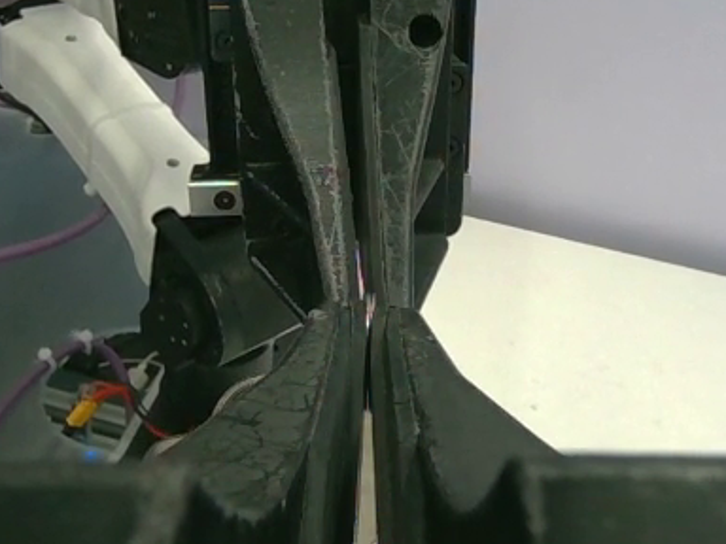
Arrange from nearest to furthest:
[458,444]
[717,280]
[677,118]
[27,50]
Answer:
[458,444] < [27,50] < [677,118] < [717,280]

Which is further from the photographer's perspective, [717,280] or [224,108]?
[717,280]

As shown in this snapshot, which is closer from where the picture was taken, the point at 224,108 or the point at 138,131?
the point at 224,108

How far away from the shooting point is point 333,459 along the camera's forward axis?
9.5 centimetres

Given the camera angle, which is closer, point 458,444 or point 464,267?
point 458,444

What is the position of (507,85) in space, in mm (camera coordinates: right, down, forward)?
(116, -149, 647)

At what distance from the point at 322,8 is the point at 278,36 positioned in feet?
0.039

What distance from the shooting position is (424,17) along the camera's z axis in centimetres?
18.1

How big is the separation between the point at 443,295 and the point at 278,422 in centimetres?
53.1

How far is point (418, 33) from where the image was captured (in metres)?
0.182

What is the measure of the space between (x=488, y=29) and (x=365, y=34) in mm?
472

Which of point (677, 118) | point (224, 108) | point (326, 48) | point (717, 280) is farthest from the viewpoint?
point (717, 280)

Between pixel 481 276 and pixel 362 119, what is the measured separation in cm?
47.6

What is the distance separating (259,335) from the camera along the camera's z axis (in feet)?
1.350

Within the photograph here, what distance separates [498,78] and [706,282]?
0.795 feet

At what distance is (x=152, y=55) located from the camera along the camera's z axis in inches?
13.08

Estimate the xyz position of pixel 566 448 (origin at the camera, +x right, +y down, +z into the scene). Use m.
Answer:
(0.129, 0.111, 0.522)

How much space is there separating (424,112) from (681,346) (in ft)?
1.633

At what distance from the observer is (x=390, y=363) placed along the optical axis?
0.125 metres

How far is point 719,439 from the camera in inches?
21.68

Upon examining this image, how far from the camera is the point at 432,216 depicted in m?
0.219

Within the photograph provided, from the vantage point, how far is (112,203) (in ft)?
1.501

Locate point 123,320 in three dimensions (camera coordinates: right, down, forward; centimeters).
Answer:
(-15.9, 3.1, 55.5)
